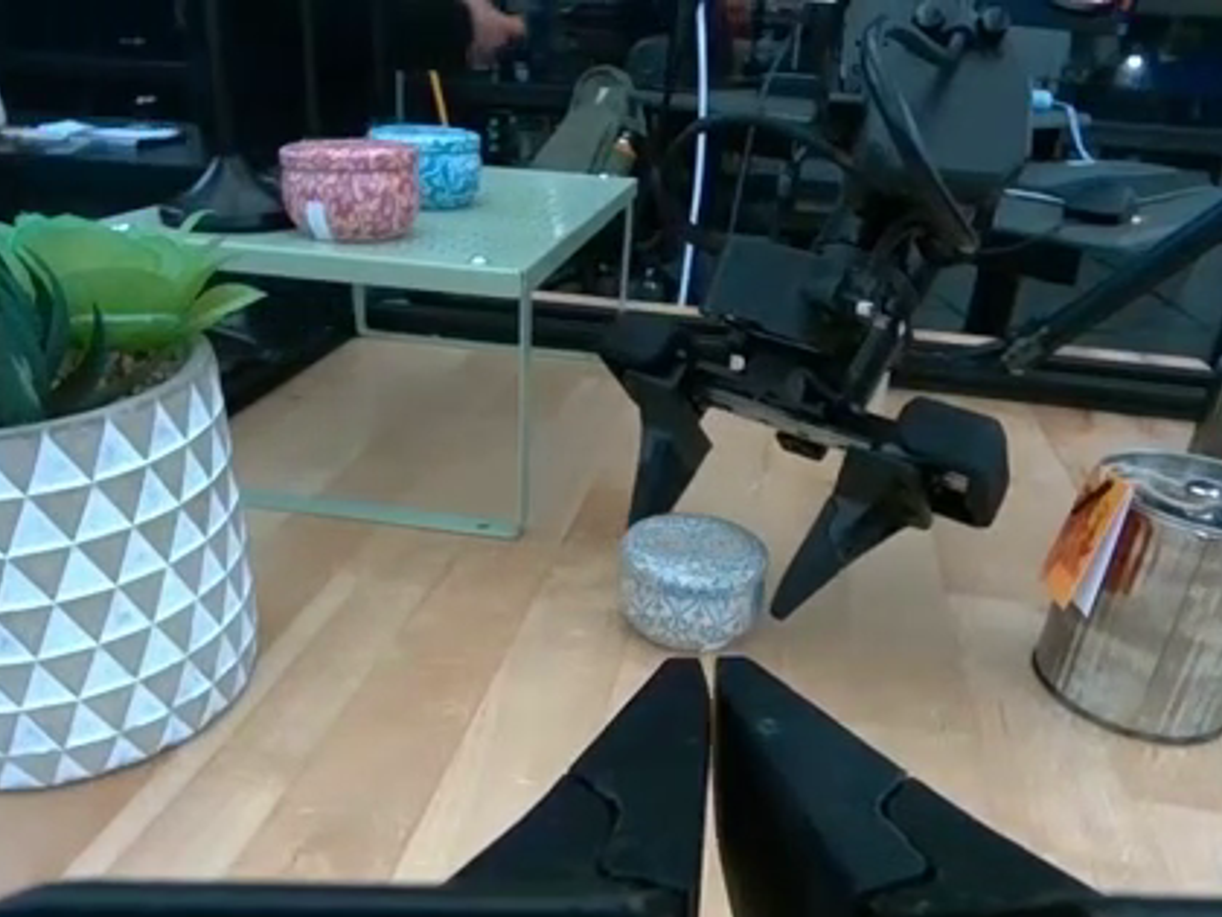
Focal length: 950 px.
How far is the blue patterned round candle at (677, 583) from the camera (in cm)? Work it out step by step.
Physical span ≈ 5.8 cm
Edge pixels: (621, 583), (763, 583)
Span in the image = 763 − 621 = 142 px
Depth = focal length × physical span ÷ span in the image = 950 × 5.8 ÷ 142 = 38.8 cm
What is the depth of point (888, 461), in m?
0.363
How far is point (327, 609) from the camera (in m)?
0.401
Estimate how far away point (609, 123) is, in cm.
296.5
